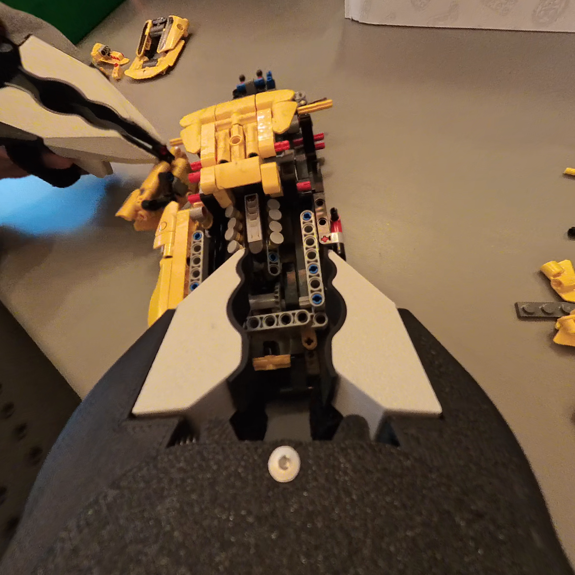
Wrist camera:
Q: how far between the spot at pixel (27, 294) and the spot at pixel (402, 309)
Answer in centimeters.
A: 31.6cm
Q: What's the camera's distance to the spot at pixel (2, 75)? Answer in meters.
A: 0.174m
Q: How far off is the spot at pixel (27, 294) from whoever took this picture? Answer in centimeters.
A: 24.5cm
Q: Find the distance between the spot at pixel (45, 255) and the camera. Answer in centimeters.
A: 25.8cm
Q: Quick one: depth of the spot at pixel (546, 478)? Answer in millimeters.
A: 117mm
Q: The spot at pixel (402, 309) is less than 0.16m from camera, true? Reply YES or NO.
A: YES
